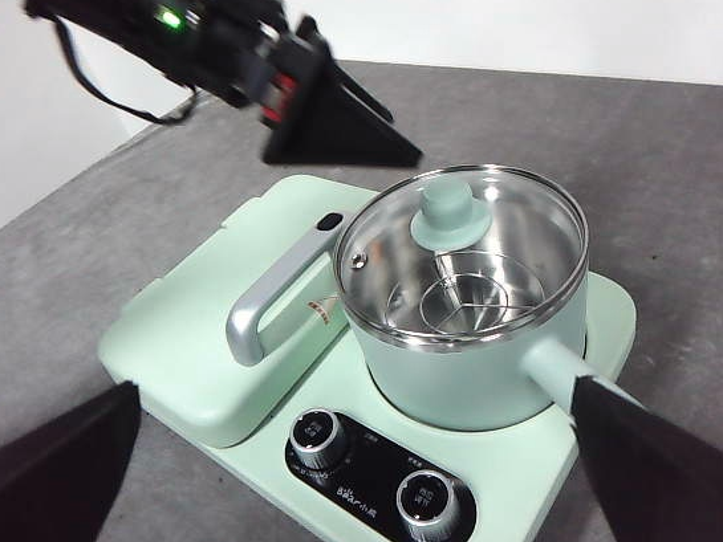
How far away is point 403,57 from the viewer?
0.907 meters

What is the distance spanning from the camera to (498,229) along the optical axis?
15.42 inches

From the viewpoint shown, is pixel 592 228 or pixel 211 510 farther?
pixel 592 228

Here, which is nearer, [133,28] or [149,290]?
[133,28]

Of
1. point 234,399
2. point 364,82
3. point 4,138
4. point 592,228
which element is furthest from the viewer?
point 4,138

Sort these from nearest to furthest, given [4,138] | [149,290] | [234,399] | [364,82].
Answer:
[234,399] → [149,290] → [364,82] → [4,138]

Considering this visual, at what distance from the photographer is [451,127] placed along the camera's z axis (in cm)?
74.6

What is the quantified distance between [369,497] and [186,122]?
0.760 m

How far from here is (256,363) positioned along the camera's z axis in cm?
41.5

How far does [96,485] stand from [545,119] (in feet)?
2.266

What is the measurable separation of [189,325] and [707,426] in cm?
37.1

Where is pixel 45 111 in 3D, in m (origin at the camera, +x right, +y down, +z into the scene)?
(-0.768, -0.388, 1.447)

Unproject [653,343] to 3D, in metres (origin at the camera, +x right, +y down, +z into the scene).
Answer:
(0.218, 0.055, 0.454)

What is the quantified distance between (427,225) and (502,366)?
0.306 ft

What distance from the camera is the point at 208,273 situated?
19.85 inches

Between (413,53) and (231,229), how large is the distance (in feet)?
1.615

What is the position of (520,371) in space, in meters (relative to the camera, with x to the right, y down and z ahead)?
(0.090, 0.057, 0.341)

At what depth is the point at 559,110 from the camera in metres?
0.713

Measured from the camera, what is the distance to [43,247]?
778 mm

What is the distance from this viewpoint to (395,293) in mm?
400

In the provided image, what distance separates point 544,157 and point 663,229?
16.4 cm

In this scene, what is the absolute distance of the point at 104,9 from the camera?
28.3 centimetres

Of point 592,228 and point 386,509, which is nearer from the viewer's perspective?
point 386,509
